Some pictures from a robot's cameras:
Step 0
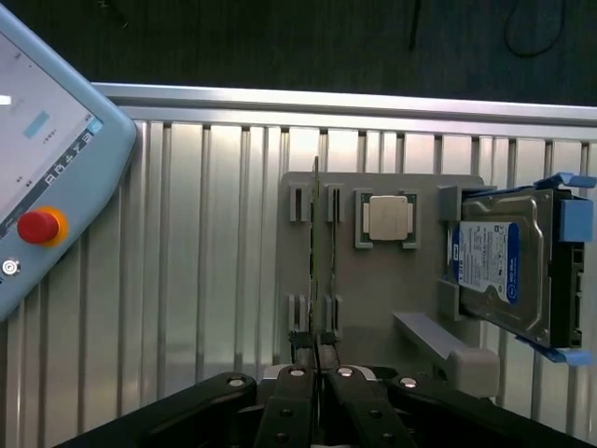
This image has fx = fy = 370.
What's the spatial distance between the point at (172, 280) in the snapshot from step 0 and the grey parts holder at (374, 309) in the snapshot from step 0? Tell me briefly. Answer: approx 207mm
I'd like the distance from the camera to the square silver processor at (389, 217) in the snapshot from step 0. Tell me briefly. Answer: Somewhere near 358mm.
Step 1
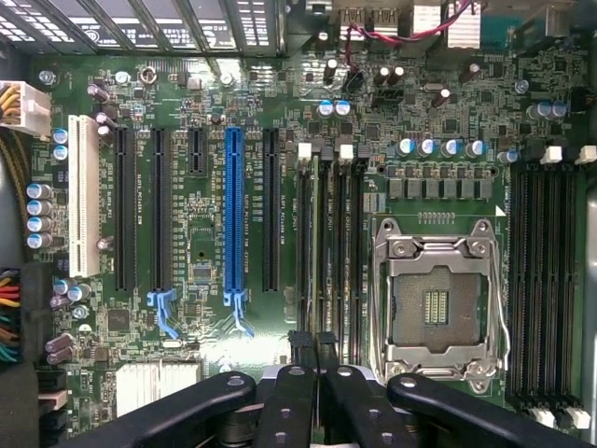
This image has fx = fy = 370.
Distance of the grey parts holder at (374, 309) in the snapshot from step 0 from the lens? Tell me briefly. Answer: Depth: 374mm.
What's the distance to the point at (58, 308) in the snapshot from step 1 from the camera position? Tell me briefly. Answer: It's 203mm away.
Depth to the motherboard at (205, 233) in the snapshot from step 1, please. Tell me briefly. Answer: 209mm from the camera.
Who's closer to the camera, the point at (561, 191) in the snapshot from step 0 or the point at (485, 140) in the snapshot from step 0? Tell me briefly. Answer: The closer one is the point at (561, 191) in the snapshot from step 0.
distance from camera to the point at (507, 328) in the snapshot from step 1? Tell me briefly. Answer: I'd say 214mm.
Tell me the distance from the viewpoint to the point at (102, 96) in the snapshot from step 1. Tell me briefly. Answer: 200mm or so.
